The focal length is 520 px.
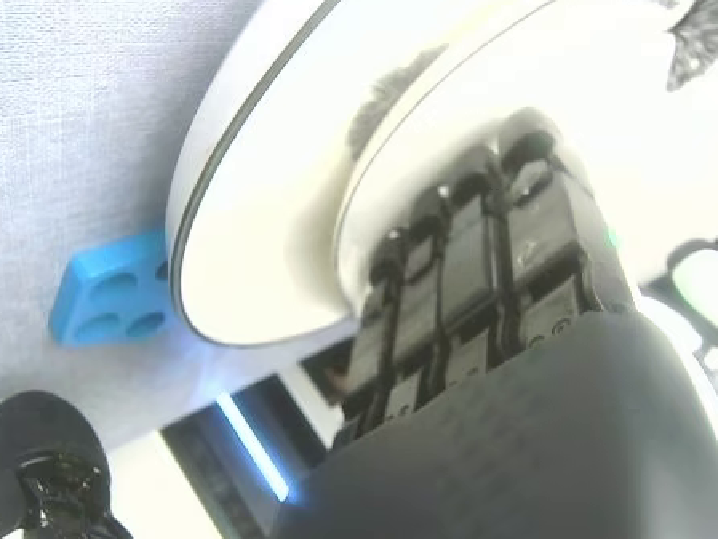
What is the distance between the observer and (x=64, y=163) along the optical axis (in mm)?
106

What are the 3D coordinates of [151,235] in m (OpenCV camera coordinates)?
(-0.054, -0.008, 0.140)

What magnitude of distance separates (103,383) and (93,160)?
115 millimetres

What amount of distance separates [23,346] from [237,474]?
0.38m

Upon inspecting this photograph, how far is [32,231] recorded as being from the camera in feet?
0.38

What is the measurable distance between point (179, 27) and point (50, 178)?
0.127 feet

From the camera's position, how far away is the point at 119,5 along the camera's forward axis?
0.09 m

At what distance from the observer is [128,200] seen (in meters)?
0.13

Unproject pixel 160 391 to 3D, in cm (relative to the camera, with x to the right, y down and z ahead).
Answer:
(-9.1, 5.6, 23.9)

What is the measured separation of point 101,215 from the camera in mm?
124

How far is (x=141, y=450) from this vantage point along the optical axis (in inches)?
18.55

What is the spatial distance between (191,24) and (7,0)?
0.03m

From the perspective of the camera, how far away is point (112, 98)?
0.333 feet

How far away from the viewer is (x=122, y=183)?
120 mm

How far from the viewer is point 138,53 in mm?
98

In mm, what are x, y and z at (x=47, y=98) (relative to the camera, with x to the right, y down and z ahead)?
(-52, -28, 93)

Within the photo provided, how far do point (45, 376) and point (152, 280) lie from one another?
0.187 feet

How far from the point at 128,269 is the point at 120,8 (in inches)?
2.61
